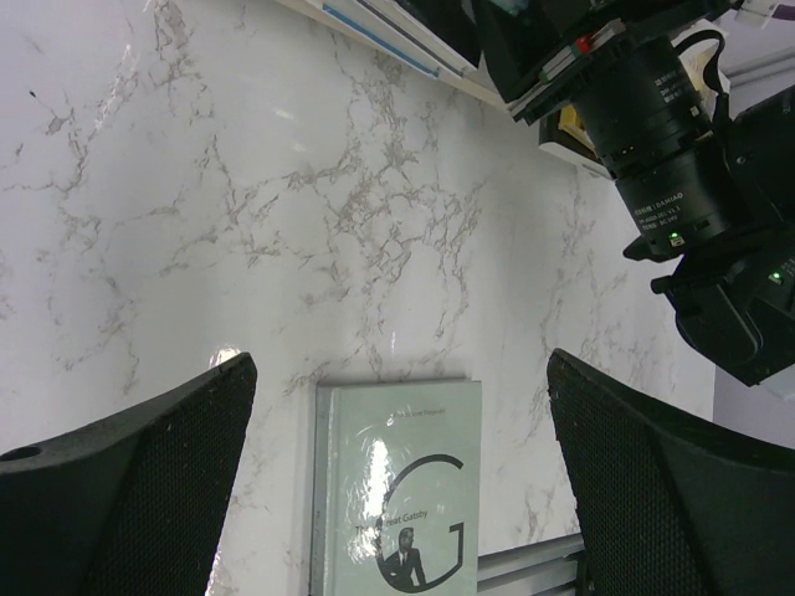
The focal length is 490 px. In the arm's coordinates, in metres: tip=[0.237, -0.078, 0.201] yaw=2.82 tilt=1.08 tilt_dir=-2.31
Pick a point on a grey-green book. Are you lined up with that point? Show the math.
Grey-green book: pixel (395, 446)
Spot straight below the gripper: (215, 344)
Gap right in the picture: about 0.126 m
Gap up in the picture: about -0.078 m
Picture right, in the arm's axes = (cos(yaw), sin(yaw)) = (cos(2.82), sin(2.82)) = (-0.949, 0.316)
Picture up, in the arm's axes = (-sin(yaw), cos(yaw)) = (-0.316, -0.949)
Move = gap right * picture right + gap up * picture up = 0.126 * (-0.949, 0.316) + (-0.078) * (-0.316, -0.949) = (-0.095, 0.114) m
Target = tip + move = (0.237, -0.078) + (-0.095, 0.114) = (0.142, 0.036) m
Distance to move = sqrt((-0.095)^2 + 0.114^2) = 0.148 m
Lined up (within 0.02 m)? 0.148 >= 0.02, so no
